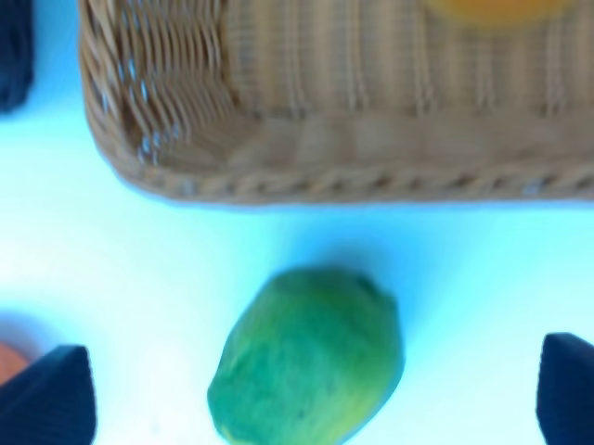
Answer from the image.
lens-to-tan basket at pixel (325, 177) distance ... 18 centimetres.
farther from lens, the surface at (200, 402) or the surface at (135, 109) ... The surface at (200, 402).
the surface at (263, 218) z distance from camera ... 25 centimetres.
